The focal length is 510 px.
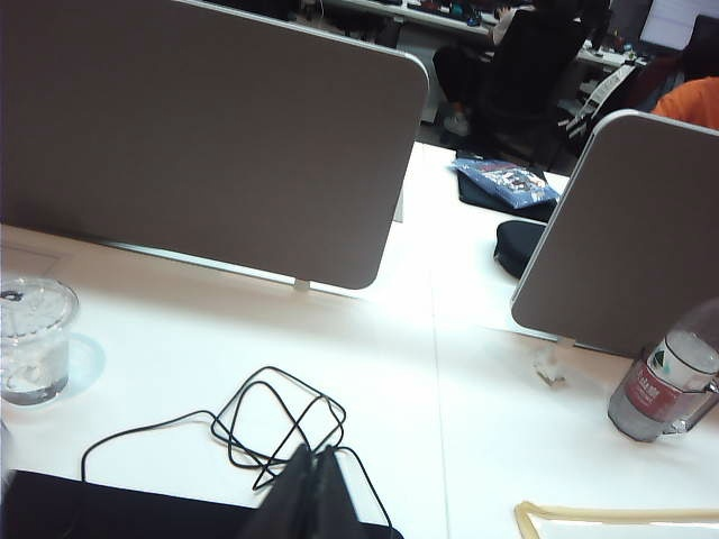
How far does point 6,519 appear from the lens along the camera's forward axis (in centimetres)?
41.3

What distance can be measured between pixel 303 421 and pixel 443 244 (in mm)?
489

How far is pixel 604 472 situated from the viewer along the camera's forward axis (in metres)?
0.592

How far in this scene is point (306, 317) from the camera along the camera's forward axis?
2.288 ft

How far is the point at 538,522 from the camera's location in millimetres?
521

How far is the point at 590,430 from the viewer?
2.103 ft

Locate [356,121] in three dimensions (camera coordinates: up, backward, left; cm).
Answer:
(16.7, -58.6, 1.1)

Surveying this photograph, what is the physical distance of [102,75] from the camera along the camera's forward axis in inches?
22.78

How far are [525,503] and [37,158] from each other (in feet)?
2.307

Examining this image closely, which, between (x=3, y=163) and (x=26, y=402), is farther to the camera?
(x=3, y=163)

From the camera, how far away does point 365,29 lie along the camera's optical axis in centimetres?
353.4

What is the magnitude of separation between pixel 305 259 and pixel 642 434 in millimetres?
483

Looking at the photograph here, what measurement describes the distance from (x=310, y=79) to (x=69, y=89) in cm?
28.3

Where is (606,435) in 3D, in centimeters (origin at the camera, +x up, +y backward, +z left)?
(-20.9, -64.1, -30.0)

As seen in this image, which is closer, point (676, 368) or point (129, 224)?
point (676, 368)

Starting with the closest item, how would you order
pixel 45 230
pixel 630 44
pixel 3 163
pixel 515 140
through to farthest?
pixel 3 163 → pixel 45 230 → pixel 515 140 → pixel 630 44

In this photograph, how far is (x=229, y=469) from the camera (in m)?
0.496
